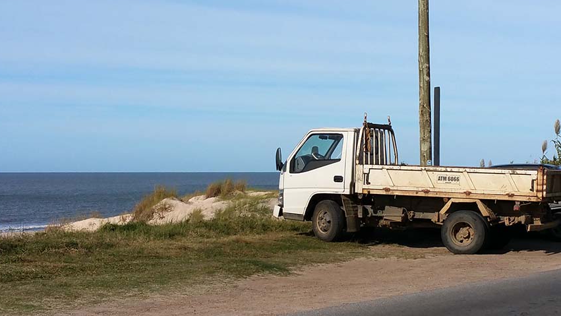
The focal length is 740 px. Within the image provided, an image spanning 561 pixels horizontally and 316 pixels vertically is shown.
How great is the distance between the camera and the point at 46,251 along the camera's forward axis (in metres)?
13.8

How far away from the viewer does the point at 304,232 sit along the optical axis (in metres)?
18.2

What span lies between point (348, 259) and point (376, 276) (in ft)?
7.22

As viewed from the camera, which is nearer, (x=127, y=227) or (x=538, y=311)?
(x=538, y=311)

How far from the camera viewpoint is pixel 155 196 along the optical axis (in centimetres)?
2914

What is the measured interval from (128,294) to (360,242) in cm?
791

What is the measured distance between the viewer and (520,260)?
560 inches

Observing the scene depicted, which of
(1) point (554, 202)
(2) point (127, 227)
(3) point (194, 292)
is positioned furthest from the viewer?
(2) point (127, 227)

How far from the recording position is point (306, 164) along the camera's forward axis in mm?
16854

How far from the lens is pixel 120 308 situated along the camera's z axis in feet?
30.4

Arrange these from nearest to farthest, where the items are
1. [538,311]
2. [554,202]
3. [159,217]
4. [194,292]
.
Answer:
[538,311], [194,292], [554,202], [159,217]

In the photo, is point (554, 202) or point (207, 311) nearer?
point (207, 311)

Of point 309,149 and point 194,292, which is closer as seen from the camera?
point 194,292

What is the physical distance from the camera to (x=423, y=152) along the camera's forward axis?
59.2ft

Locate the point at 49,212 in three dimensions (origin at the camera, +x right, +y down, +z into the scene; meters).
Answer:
(-15.53, 3.67, 49.77)

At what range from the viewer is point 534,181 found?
45.9 feet

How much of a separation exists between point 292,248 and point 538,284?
5885mm

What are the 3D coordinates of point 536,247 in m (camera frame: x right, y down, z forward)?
(5.76, 2.00, 16.45)

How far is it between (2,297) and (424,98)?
11307 mm

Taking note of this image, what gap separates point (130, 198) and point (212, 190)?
40182 mm

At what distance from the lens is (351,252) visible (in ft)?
50.2

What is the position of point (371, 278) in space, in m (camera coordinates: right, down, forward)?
(1.48, 1.97, 11.98)

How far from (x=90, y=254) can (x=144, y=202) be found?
1502cm
